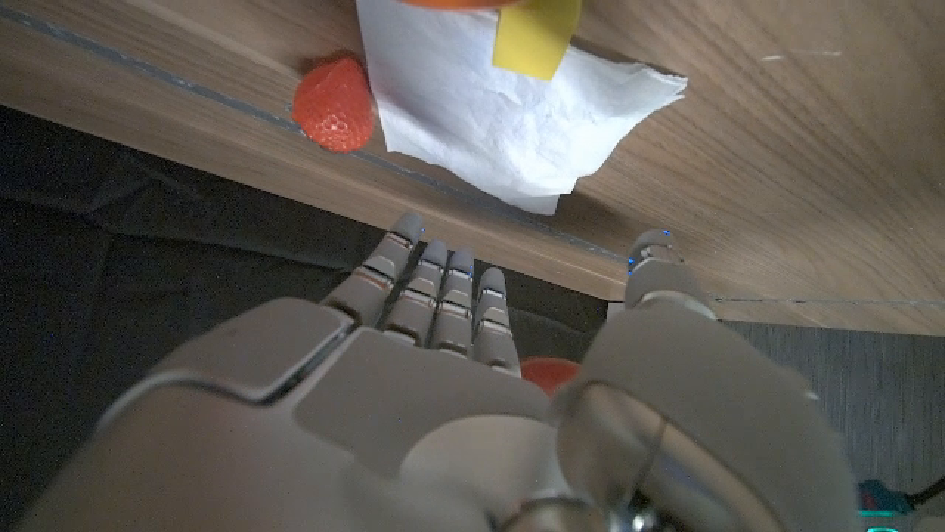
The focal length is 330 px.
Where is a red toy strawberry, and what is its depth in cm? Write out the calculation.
Position in the image: (335, 107)
Edges: (291, 117), (370, 95)
Apparent span = √((370 − 291)² + (117 − 95)²) = 82 px
True span ≈ 4.6 cm
Distance = focal length × true span ÷ apparent span = 330 × 4.6 ÷ 82 = 18.5 cm
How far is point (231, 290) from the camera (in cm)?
45.6
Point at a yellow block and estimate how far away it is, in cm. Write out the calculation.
Position in the image: (535, 34)
Edges: (497, 29), (568, 41)
Apparent span = √((568 − 497)² + (41 − 29)²) = 72 px
True span ≈ 2.5 cm
Distance = focal length × true span ÷ apparent span = 330 × 2.5 ÷ 72 = 11.5 cm
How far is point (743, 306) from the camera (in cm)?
58.5
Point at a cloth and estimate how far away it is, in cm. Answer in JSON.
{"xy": [502, 110], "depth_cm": 18.8}
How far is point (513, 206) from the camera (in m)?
0.337
